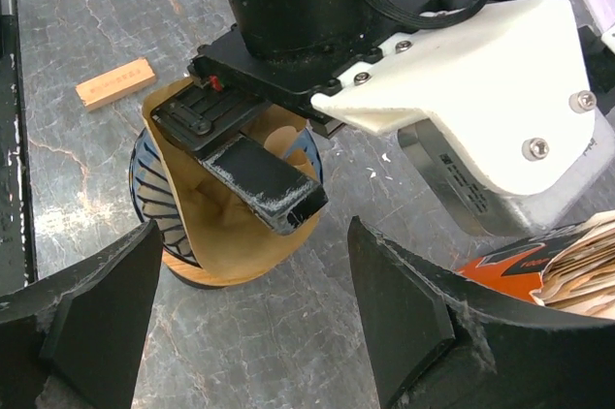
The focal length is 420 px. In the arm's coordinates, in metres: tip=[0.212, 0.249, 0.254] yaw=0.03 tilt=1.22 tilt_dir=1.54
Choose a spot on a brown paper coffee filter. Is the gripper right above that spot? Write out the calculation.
Brown paper coffee filter: pixel (247, 239)
Going straight down, the gripper lands at: (254, 229)
Gap right in the picture: about 0.005 m
Gap up in the picture: about 0.007 m, ignoring height (the point only appears below the landing spot because of the viewpoint)
Picture right, in the arm's axes = (cos(yaw), sin(yaw)) = (cos(0.03), sin(0.03)) = (1.000, 0.030)
Picture up, in the arm's axes = (-sin(yaw), cos(yaw)) = (-0.030, 1.000)
Move = gap right * picture right + gap up * picture up = 0.005 * (1.000, 0.030) + 0.007 * (-0.030, 1.000) = (0.005, 0.007) m
Target = tip + move = (0.212, 0.249) + (0.005, 0.007) = (0.217, 0.256) m
Distance to move = sqrt(0.005^2 + 0.007^2) = 0.009 m
Lined up (within 0.02 m)? 0.009 < 0.02, so yes
